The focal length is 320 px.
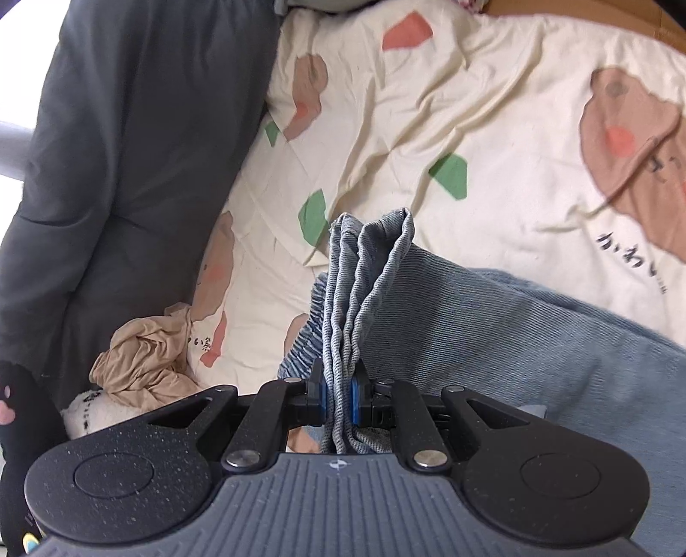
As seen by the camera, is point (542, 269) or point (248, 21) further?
point (248, 21)

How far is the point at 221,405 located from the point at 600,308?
0.287 metres

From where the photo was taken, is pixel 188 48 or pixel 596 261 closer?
pixel 596 261

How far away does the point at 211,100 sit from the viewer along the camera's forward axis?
1.386ft

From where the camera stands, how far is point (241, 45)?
0.382 metres

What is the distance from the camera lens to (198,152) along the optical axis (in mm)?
463

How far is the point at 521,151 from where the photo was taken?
26.7 cm

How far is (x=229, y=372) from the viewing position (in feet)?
1.526

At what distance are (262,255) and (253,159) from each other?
192mm

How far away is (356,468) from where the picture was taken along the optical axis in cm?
5.4

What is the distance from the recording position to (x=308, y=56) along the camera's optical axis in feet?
1.301

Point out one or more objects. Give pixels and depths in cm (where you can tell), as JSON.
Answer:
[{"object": "beige garment", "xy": [142, 359], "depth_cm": 48.6}, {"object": "jeans", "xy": [364, 273]}]

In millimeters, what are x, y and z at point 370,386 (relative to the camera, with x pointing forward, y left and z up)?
(99, -10, -31)

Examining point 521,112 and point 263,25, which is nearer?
point 521,112

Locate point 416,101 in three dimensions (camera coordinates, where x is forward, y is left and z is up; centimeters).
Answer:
(32.3, -9.2, 22.3)

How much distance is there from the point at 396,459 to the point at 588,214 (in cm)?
29.4

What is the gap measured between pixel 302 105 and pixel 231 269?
0.955 ft

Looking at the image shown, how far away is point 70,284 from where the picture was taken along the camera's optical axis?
17.13 inches
